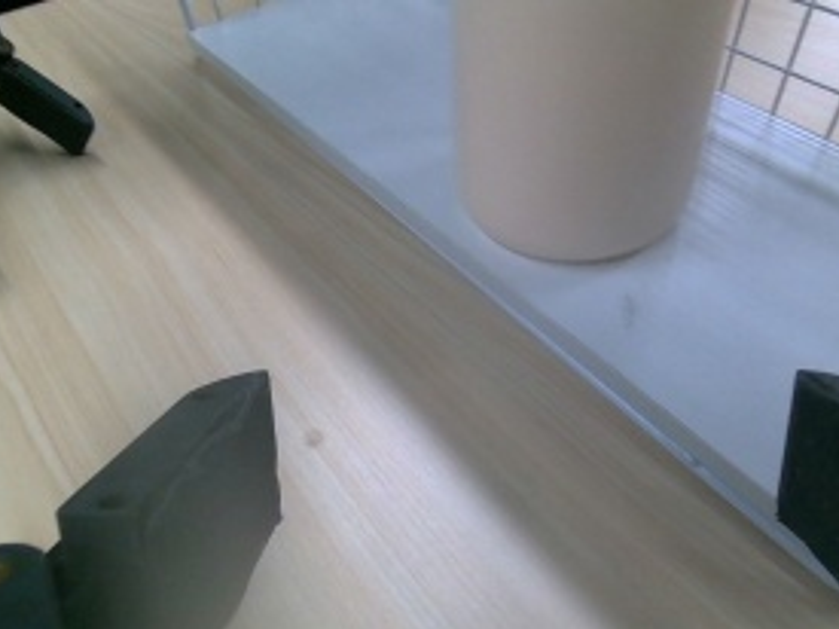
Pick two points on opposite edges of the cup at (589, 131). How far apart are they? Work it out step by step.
True size ≈ 7.5 cm
Endpoints: (459, 131), (706, 131)
Apparent size = 706 - 459 = 247 px
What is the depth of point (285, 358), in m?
0.22
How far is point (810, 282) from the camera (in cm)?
21.5
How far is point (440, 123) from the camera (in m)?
0.28
